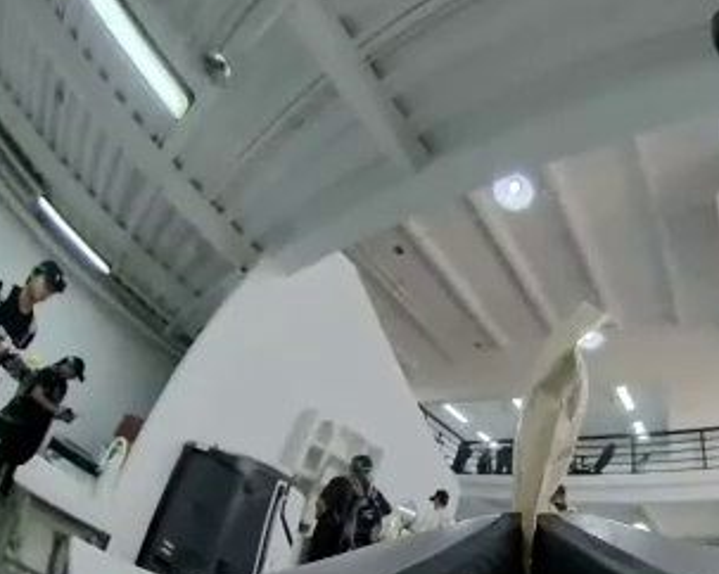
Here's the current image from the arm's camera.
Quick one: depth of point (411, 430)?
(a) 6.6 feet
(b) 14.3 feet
b
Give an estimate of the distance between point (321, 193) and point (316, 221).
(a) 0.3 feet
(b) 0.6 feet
b
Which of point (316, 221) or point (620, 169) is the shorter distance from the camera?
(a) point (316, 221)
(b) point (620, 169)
a
